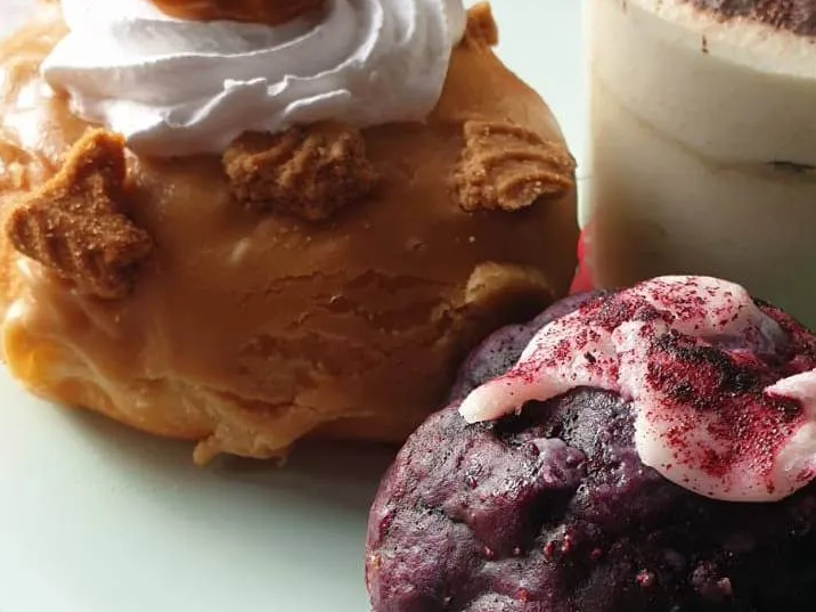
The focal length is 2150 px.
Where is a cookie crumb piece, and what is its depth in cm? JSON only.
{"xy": [83, 220], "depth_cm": 26.8}
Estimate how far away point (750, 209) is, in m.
0.288
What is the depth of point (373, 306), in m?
0.277
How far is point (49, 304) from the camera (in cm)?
27.4
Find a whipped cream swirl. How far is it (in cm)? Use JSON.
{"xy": [256, 62], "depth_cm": 27.5}
